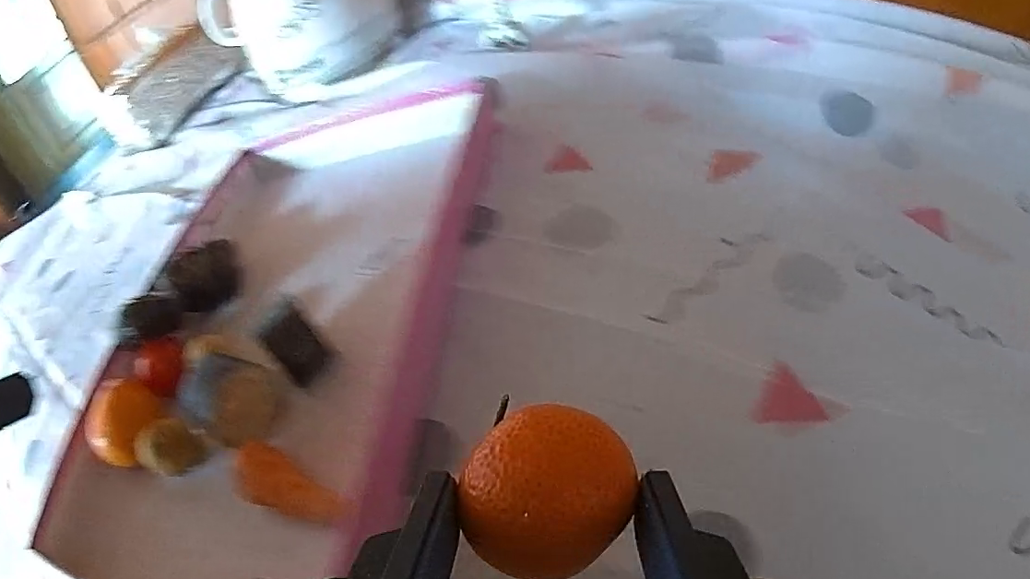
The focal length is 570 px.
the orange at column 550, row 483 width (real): 3.6 cm.
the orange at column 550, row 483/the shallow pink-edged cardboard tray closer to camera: The orange.
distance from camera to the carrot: 17.5 cm.
